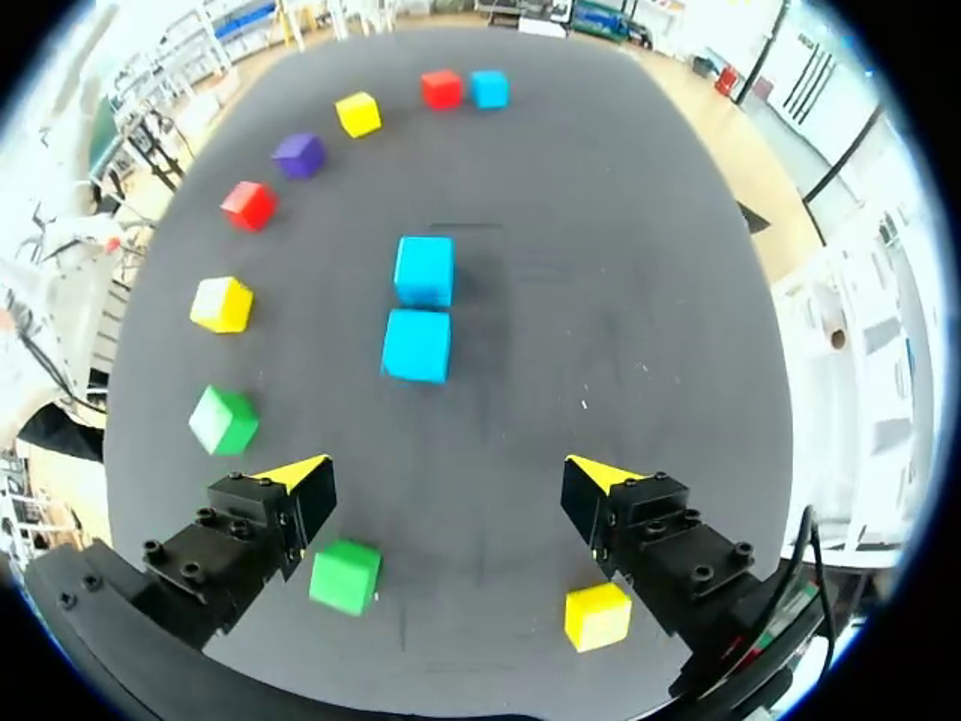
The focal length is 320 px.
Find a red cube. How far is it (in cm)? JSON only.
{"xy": [248, 206], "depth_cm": 18.8}
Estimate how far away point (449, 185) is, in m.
0.217
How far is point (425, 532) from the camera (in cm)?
15.5
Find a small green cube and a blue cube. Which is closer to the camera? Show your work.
Small green cube: at (346, 567), depth ≈ 12.2 cm
Blue cube: at (418, 334), depth ≈ 15.4 cm
Depths: 12.2 < 15.4
Answer: small green cube
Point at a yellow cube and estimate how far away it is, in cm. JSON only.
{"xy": [221, 301], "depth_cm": 16.3}
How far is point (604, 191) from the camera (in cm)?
21.8
